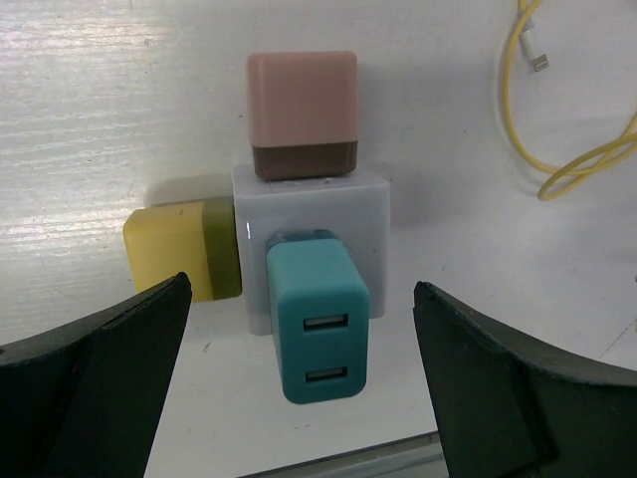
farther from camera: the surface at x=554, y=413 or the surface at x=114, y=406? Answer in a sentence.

Of the surface at x=554, y=413 and the surface at x=114, y=406, the one farther from the camera is the surface at x=114, y=406.

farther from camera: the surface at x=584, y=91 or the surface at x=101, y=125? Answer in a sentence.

Of the surface at x=584, y=91 and the surface at x=101, y=125, the one farther from the camera is the surface at x=584, y=91.

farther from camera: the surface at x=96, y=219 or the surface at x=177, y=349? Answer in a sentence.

Of the surface at x=96, y=219 and the surface at x=177, y=349, the one farther from the camera is the surface at x=96, y=219.

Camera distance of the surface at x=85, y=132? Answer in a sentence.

Measured from the camera, the surface at x=85, y=132 is 16.9 centimeters away.

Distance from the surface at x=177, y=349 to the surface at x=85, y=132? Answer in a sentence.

Taking depth into account, the surface at x=85, y=132 and the surface at x=177, y=349 are 10.5 centimeters apart.

